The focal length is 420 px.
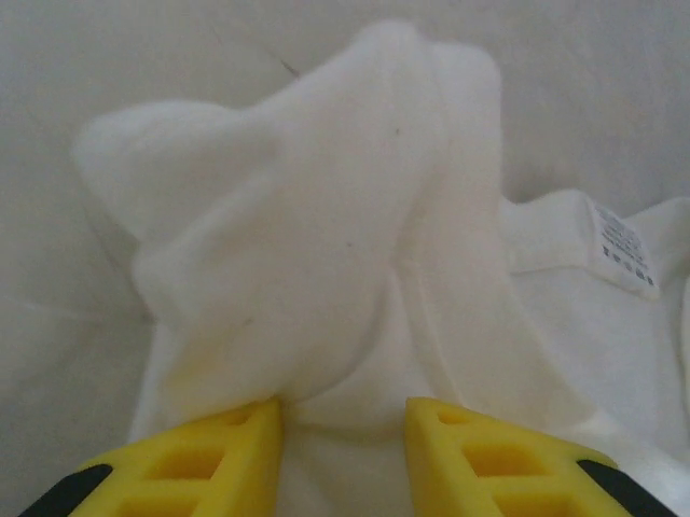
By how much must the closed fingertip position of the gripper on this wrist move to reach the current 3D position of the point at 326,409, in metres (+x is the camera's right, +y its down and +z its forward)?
(-0.004, -0.002, 0.000)

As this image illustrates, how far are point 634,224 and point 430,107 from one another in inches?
4.11

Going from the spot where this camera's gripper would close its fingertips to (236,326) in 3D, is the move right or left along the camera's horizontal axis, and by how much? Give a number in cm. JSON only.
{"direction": "left", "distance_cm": 2.1}

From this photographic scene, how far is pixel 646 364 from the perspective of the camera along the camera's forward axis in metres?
0.14

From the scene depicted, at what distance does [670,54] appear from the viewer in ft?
0.57

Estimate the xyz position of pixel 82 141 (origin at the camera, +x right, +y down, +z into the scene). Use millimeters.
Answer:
(-50, -23, 82)

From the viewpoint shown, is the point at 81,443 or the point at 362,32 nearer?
the point at 81,443

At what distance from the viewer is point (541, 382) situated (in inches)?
4.61

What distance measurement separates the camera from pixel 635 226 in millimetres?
157

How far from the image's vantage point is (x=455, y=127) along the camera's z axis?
0.370ft

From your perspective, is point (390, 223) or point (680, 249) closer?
point (390, 223)

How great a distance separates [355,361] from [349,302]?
0.01 metres

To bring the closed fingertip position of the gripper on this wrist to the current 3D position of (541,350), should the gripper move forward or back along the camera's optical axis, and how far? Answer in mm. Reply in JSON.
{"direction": "forward", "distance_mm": 25}

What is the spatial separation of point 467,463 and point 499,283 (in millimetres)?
61

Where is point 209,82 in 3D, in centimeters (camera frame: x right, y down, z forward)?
(-2.9, -3.9, 9.3)

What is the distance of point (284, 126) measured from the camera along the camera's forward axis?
8.8cm

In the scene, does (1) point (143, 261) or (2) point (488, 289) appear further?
(2) point (488, 289)

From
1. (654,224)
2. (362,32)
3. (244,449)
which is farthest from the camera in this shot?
(654,224)

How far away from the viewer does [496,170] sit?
119 mm

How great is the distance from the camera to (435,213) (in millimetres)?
108

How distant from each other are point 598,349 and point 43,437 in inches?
5.83

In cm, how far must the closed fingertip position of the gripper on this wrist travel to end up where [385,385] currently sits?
1.2

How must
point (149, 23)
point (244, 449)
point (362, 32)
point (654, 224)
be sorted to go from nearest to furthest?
point (244, 449)
point (149, 23)
point (362, 32)
point (654, 224)

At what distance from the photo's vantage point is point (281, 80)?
100mm

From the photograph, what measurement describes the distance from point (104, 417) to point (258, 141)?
0.206ft

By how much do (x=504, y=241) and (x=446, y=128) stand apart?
1.41 inches

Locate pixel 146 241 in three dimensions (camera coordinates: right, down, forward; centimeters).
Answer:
(-3.7, -0.4, 8.1)
